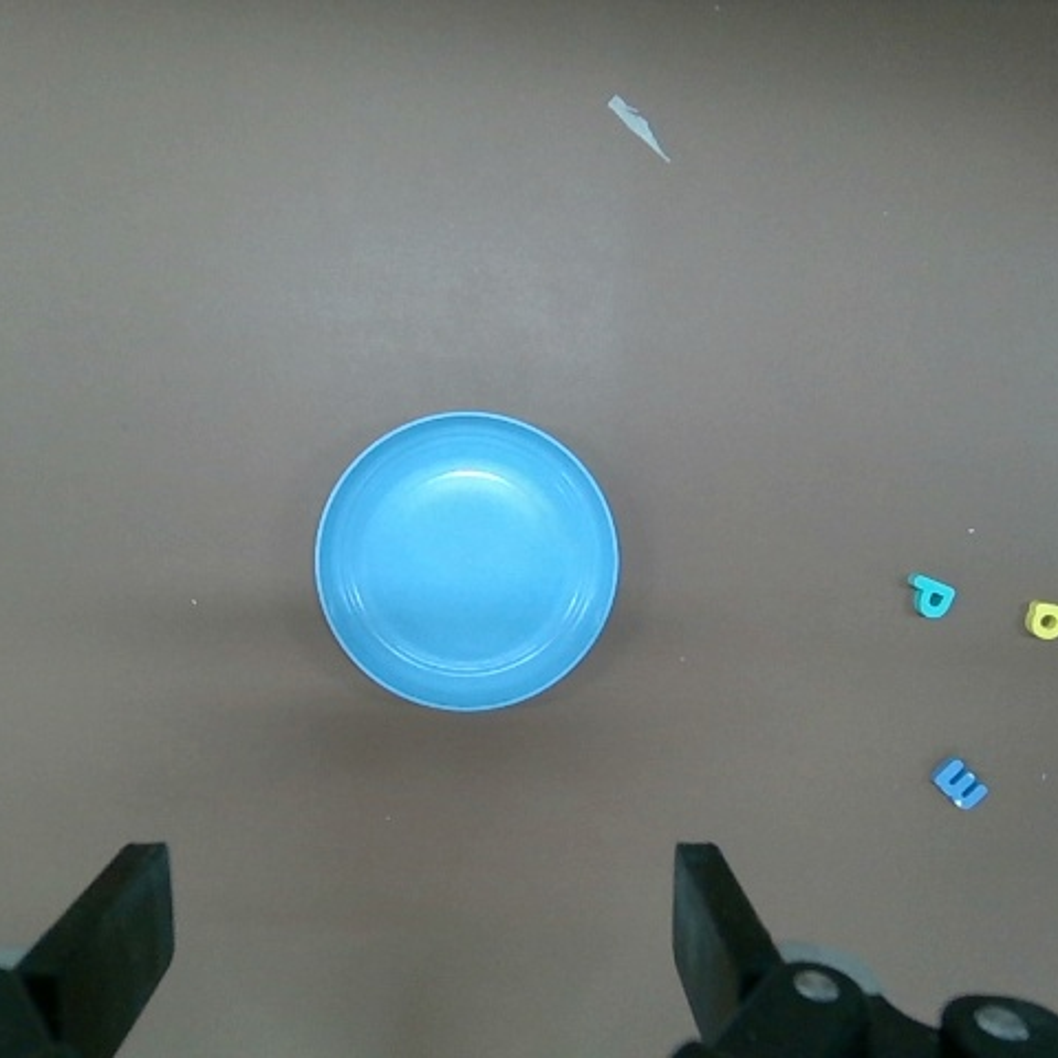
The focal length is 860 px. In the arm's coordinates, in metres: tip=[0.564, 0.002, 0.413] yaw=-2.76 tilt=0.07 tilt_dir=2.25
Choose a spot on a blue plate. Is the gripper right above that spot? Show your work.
Blue plate: pixel (463, 545)
Going straight down, the gripper lands at: (451, 537)
Offset right in the image ≈ 0.008 m
Offset up in the image ≈ -0.005 m
Image right, in the arm's axes = (cos(yaw), sin(yaw)) = (cos(-2.76), sin(-2.76)) = (-0.928, -0.372)
Image up, in the arm's axes = (-sin(yaw), cos(yaw)) = (0.372, -0.928)
Move = offset right * image right + offset up * image up = 0.008 * (-0.928, -0.372) + (-0.005) * (0.372, -0.928) = (-0.009, 0.002) m
New position = tip + move = (0.564, 0.002) + (-0.009, 0.002) = (0.555, 0.004) m
Length of the move = sqrt((-0.009)^2 + 0.002^2) = 0.009 m
Lined up (within 0.02 m)? 0.009 < 0.02, so yes
